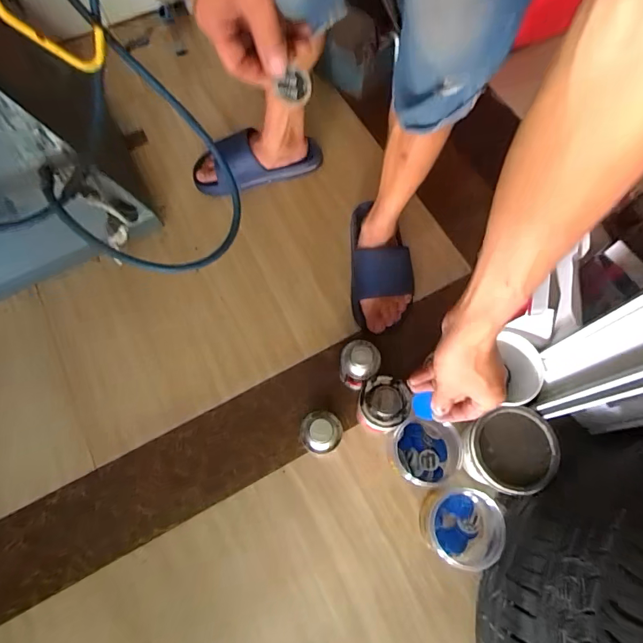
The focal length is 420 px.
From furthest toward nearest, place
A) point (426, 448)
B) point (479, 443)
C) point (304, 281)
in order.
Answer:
point (304, 281)
point (426, 448)
point (479, 443)

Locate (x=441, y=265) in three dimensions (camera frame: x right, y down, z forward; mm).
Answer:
(251, -118, 875)

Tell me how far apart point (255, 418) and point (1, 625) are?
49.7cm

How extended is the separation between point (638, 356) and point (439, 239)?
1.426ft

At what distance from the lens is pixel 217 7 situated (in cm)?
32.3

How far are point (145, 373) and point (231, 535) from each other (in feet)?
1.131

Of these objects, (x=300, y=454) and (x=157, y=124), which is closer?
(x=300, y=454)

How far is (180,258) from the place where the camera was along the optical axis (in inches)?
35.05

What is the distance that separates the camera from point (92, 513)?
0.690 metres

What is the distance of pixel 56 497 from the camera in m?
0.716

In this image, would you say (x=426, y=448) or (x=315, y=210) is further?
(x=315, y=210)

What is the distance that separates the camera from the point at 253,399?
0.774 metres

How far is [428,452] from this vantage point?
70.9cm

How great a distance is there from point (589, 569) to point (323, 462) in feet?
1.385

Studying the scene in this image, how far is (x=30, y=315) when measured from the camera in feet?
2.817

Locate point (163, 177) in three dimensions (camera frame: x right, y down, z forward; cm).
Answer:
(-36.9, -33.7, 97.3)

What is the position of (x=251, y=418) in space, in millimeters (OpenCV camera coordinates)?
(-128, 177, 758)

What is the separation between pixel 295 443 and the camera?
2.432 ft

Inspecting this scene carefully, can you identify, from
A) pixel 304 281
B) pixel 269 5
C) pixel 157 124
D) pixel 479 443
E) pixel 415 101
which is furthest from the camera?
pixel 157 124

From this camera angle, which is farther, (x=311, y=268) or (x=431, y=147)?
(x=311, y=268)

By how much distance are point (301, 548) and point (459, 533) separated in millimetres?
258

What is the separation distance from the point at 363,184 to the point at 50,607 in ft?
3.159

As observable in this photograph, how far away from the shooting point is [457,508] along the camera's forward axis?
0.681 meters
